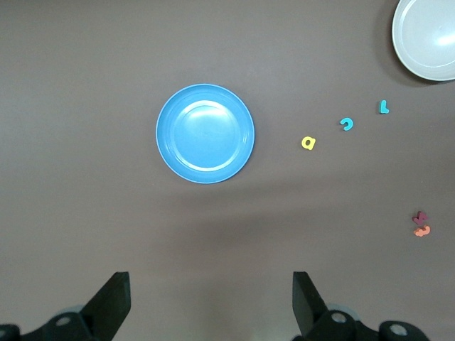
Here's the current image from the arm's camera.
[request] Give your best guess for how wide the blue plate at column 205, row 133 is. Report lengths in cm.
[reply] About 19.7 cm, judging by the image.
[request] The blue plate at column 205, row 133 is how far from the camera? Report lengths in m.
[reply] Roughly 0.565 m.
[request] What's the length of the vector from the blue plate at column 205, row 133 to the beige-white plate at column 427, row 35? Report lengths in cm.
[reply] approx 46.3 cm
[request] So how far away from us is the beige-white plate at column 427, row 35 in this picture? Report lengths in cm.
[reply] That's 51.7 cm.
